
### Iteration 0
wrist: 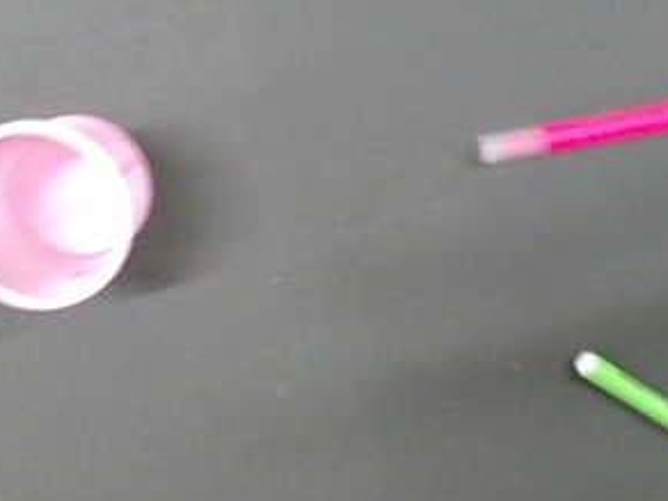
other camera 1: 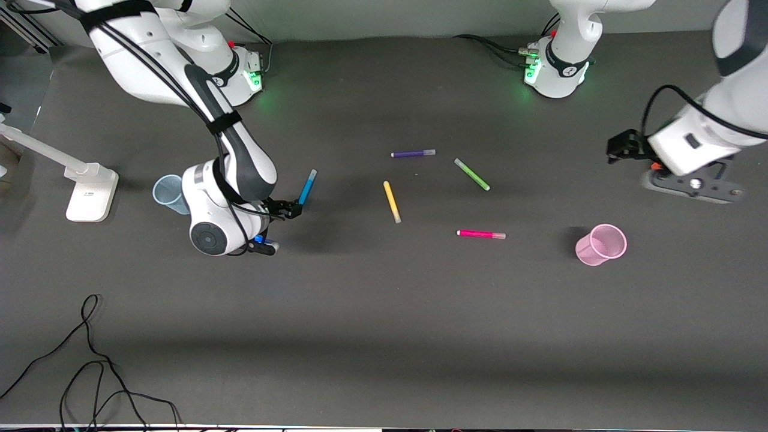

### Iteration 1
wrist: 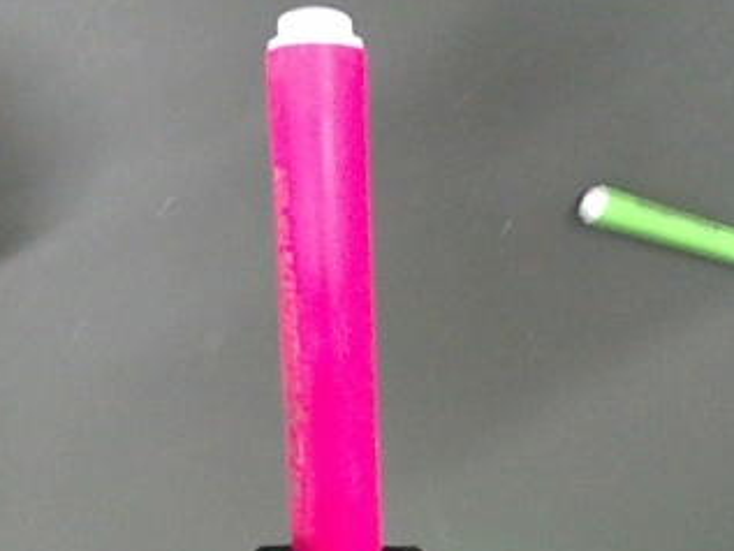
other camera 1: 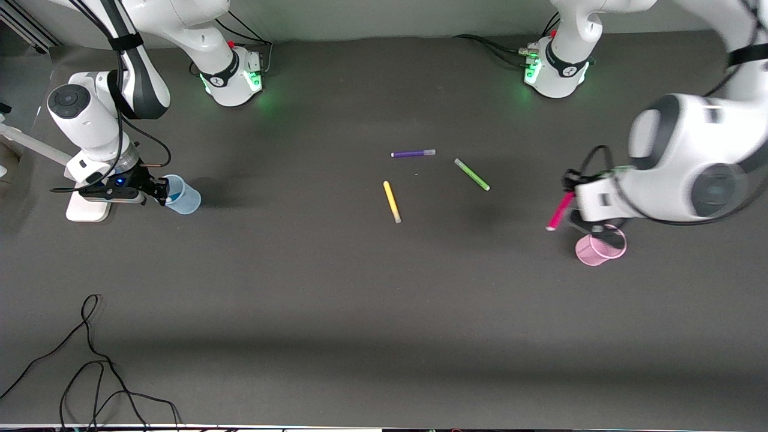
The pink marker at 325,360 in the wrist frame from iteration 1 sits 13.3cm from the camera.
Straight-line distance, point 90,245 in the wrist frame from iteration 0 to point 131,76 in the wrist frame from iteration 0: 9.9cm.
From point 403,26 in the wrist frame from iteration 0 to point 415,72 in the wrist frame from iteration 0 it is 2.5cm.
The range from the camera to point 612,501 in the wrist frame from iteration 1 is 53.1cm.
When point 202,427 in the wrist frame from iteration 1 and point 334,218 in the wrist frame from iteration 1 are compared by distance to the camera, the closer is point 334,218 in the wrist frame from iteration 1.
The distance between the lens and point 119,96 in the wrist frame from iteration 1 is 36.4cm.
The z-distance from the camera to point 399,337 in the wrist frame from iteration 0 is 55.1cm.
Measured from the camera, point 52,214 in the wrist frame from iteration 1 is 37.9cm away.
